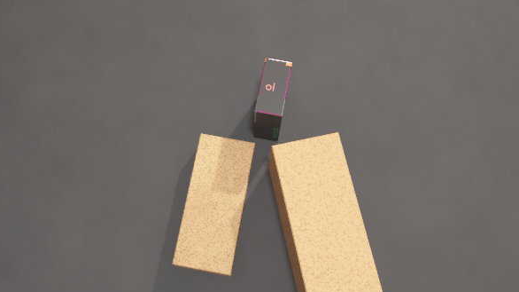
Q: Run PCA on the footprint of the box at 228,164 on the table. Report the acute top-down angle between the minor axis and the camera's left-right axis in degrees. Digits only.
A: 6
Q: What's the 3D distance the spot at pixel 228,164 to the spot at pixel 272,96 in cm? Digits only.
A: 7.3
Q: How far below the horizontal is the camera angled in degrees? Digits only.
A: 73
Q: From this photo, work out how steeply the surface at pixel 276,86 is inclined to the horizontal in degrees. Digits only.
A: 0
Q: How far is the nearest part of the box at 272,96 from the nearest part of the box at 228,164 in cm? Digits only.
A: 1.2
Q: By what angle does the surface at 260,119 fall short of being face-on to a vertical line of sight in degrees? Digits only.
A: 90
